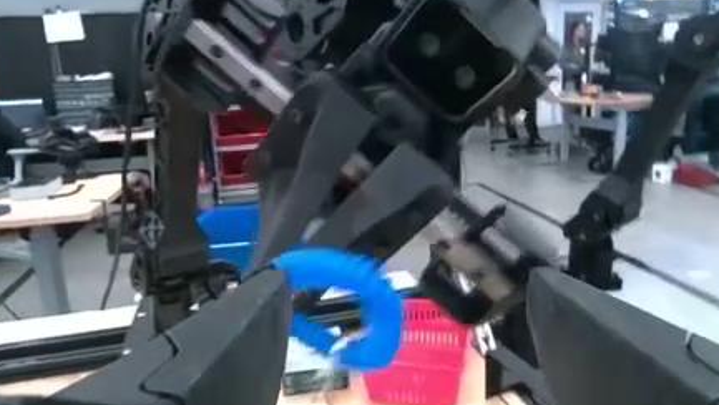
Need the closer of the spot at pixel 424,125 and the spot at pixel 615,103 to the camera.
[a] the spot at pixel 424,125
[b] the spot at pixel 615,103
Answer: a
Give me the direct distance from the spot at pixel 93,356 to the spot at pixel 424,125.
[a] 60.6 cm
[b] 33.4 cm
[c] 18.4 cm
Answer: a
distance camera the spot at pixel 58,369
[a] 180.5 cm
[b] 64.8 cm
[c] 108.1 cm
[d] 301.4 cm
Answer: b
Determine whether the spot at pixel 469,48 is positioned at a distance of less than 40 cm from the camera.
[a] No
[b] Yes
Answer: b
